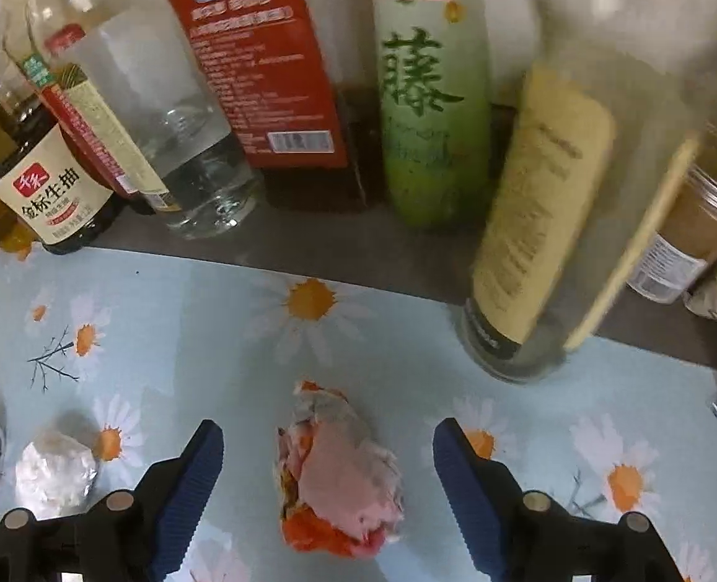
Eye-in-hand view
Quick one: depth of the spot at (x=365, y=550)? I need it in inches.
It's roughly 4.1 inches from the lens.

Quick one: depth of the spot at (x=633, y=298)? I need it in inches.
It's roughly 6.3 inches from the lens.

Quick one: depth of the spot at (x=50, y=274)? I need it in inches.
It's roughly 9.2 inches from the lens.

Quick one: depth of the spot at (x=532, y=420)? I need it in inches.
It's roughly 5.6 inches from the lens.

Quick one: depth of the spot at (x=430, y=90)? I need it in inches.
It's roughly 4.9 inches from the lens.

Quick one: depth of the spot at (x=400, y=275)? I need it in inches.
It's roughly 7.3 inches from the lens.

